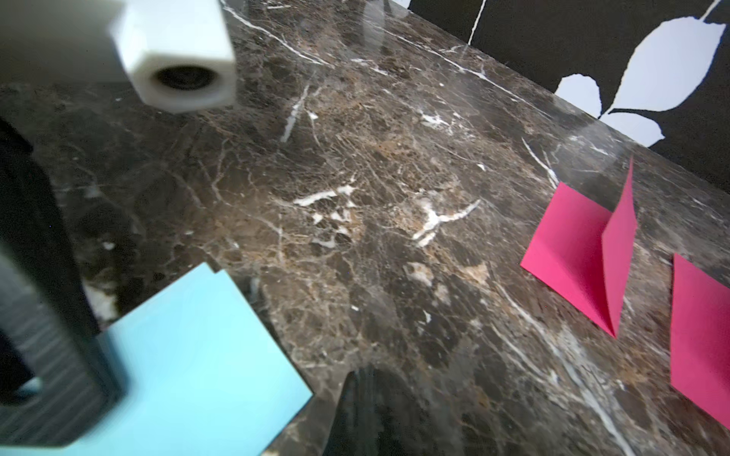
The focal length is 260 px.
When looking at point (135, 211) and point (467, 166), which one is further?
point (467, 166)

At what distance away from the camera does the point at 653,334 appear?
0.149 metres

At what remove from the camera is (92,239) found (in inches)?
4.44

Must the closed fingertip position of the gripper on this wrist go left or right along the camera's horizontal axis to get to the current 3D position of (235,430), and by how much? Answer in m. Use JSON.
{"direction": "left", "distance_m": 0.042}

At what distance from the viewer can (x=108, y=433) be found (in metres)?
0.073

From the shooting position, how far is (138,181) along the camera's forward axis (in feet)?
0.442

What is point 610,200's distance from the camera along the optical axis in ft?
0.734

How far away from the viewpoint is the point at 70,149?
0.137m

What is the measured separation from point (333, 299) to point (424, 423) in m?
0.059

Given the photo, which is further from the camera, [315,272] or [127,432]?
[315,272]

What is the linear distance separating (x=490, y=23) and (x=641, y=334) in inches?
17.46

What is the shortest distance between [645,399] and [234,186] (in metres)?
0.235

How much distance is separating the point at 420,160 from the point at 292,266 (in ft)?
0.421

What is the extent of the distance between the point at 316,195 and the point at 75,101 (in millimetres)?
161

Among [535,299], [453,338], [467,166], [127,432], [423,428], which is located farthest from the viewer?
[467,166]

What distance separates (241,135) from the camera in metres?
0.172

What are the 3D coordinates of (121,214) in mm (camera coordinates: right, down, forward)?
(-115, -9, 122)

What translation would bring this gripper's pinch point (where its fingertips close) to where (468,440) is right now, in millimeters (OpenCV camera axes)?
(41, 24, 4)

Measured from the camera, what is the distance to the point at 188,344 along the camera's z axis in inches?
3.31

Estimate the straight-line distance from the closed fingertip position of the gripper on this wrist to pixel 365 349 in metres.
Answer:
0.016

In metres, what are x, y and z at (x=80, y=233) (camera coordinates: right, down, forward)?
(-0.125, -0.001, 0.113)

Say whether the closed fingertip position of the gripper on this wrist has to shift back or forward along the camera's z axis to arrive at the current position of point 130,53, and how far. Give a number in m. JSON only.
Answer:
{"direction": "back", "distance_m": 0.024}

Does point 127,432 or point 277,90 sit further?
point 277,90

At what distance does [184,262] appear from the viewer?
0.115 m

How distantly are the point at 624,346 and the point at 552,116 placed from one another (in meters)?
0.265

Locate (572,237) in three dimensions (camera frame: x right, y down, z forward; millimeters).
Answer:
(152, 2, 183)

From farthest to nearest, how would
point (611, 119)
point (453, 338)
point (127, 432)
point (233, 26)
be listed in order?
point (611, 119), point (233, 26), point (453, 338), point (127, 432)
